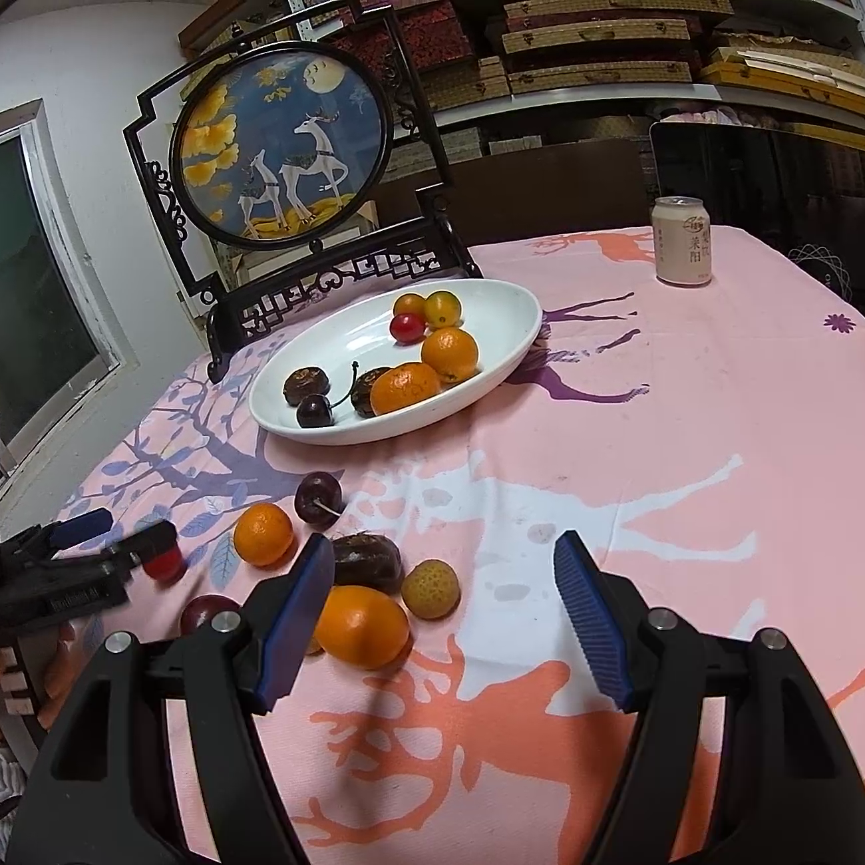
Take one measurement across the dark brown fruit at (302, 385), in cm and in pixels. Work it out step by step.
Physical span ≈ 4.1 cm
Edges: (283, 393), (327, 375)
Span in the image = √((327 - 283)² + (393 - 375)²) = 48 px
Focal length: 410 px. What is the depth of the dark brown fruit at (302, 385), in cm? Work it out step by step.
Distance from the camera = focal length · physical span / span in the image = 410 · 4.1 / 48 = 35.0 cm
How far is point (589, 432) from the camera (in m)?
0.23
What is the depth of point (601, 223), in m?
0.99
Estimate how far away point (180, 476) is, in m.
0.32
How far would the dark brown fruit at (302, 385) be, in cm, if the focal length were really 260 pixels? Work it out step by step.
Distance from the camera = focal length · physical span / span in the image = 260 · 4.1 / 48 = 22.2 cm
